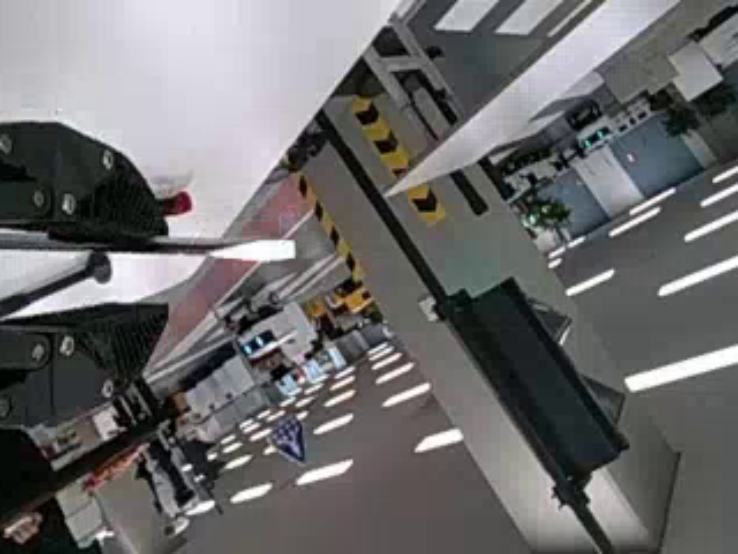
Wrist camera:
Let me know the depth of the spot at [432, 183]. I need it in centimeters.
269.9

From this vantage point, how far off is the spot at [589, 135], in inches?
413.7

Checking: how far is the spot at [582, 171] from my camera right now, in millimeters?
12127

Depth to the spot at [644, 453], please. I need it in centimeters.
282.3

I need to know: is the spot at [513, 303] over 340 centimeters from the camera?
No.

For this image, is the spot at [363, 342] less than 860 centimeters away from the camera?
No.

